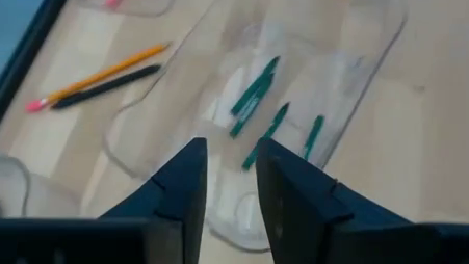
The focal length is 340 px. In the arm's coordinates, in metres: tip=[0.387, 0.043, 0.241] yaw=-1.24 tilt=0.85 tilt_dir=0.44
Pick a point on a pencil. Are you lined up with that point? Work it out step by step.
Pencil: pixel (148, 53)
Going straight down, the gripper lands at: (245, 239)
Gap right in the picture ≈ -0.110 m
Gap up in the picture ≈ 0.222 m
Picture right, in the arm's axes = (cos(yaw), sin(yaw)) = (cos(-1.24), sin(-1.24)) = (0.325, -0.946)
Picture up, in the arm's axes = (-sin(yaw), cos(yaw)) = (0.946, 0.325)
Move = gap right · picture right + gap up · picture up = -0.110 · (0.325, -0.946) + 0.222 · (0.946, 0.325) = (0.174, 0.176) m
Target = tip + move = (0.387, 0.043) + (0.174, 0.176) = (0.561, 0.219) m
Distance to move = √(0.174² + 0.176²) = 0.247 m
Lined up (within 0.02 m)? 0.247 ≥ 0.02, so no
